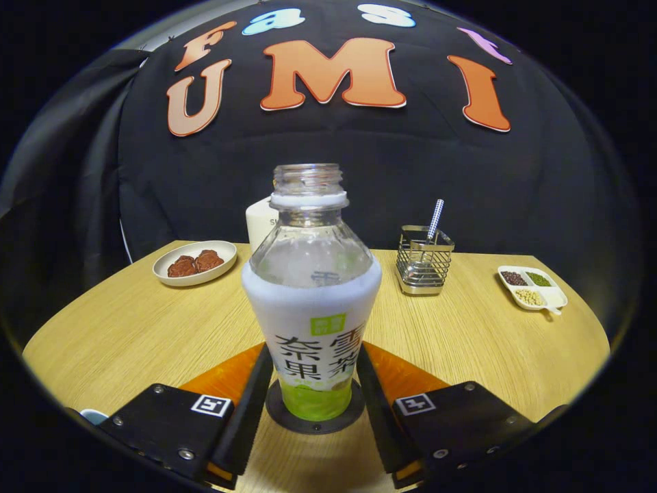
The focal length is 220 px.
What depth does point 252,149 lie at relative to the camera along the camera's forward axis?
50.5cm

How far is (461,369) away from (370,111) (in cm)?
54.7

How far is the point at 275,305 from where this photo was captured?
7.7cm

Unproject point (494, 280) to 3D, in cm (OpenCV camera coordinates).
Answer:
(32.1, 6.9, 34.0)

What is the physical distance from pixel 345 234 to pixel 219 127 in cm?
64.1

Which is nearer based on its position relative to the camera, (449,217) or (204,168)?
(449,217)

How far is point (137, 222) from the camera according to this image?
69.0cm

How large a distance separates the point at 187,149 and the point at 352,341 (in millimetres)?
764

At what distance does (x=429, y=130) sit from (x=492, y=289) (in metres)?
0.39

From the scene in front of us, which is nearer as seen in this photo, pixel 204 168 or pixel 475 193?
pixel 475 193

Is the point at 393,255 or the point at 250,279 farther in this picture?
the point at 393,255

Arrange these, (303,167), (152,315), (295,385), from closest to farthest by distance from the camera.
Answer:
(303,167) < (295,385) < (152,315)

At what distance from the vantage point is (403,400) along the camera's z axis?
0.218 ft

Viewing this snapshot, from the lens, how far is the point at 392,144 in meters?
0.43

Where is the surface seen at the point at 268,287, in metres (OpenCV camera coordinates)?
(-0.021, 0.017, 0.078)

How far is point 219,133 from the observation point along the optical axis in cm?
50.3

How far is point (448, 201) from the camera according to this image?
45.0cm

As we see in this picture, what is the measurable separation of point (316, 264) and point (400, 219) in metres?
0.46

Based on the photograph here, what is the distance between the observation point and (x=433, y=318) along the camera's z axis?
27.0cm

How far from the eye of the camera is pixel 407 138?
415mm

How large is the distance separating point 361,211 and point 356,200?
3.1 centimetres

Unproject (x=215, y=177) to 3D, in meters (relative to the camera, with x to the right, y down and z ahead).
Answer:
(-0.321, -0.235, 0.563)

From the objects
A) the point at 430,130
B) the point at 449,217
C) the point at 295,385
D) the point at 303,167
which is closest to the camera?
the point at 303,167
